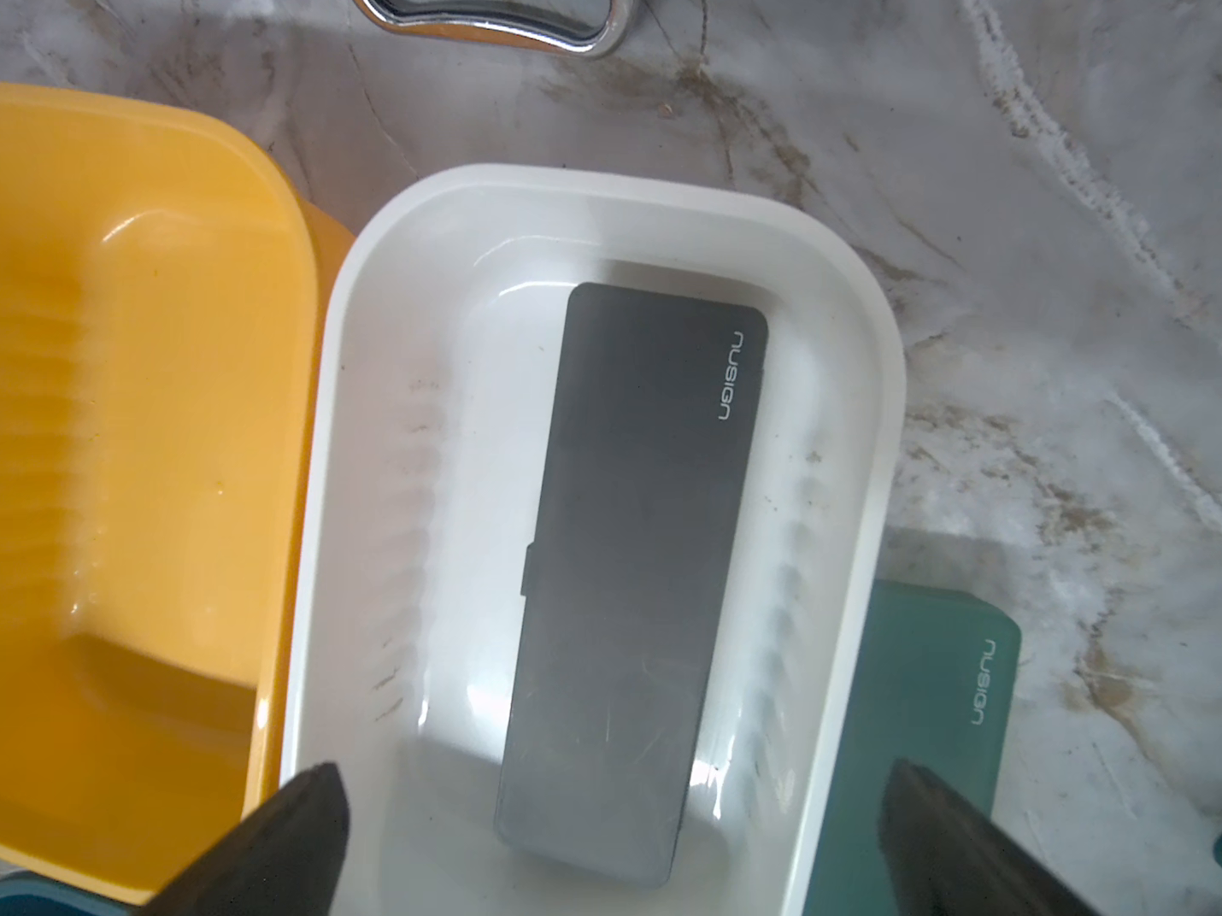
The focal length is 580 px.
Would shoving the white tub seen at (872, 315) leftward bring it closer to the middle of the picture? Yes.
If the camera wanted to lean toward the white tub seen at (872, 315), which way would it lean, right or left? Right.
